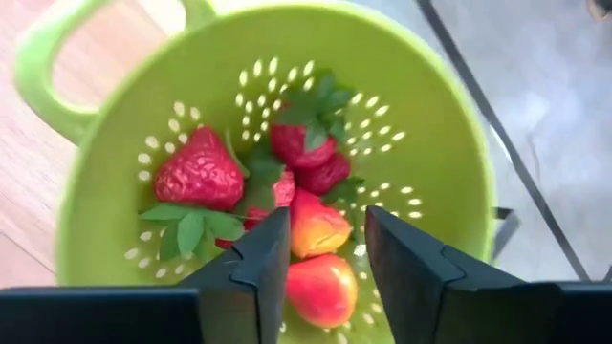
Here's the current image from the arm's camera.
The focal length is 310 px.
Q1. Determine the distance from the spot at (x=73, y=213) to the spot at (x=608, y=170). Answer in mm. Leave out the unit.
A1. 2898

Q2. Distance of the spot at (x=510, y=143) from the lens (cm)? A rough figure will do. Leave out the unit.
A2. 170

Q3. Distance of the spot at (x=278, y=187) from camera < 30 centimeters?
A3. Yes.

